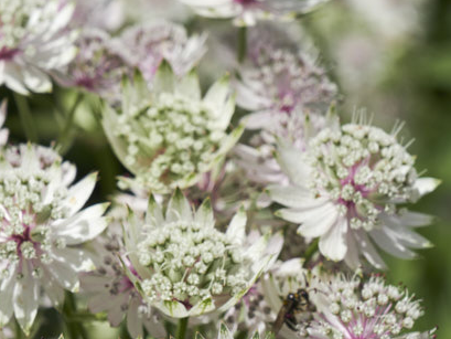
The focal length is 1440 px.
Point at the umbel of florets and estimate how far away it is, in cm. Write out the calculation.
Position in the image: (193, 257)
Opposite edges: (126, 251), (269, 265)
Size in the image = √((269 - 126)² + (265 - 251)²) = 144 px
Actual size ≈ 2.5 cm
Depth = focal length · actual size / size in the image = 1440 · 2.5 / 144 = 25.0 cm
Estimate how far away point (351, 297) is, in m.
0.246
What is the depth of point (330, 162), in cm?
26.2
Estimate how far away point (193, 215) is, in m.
0.256
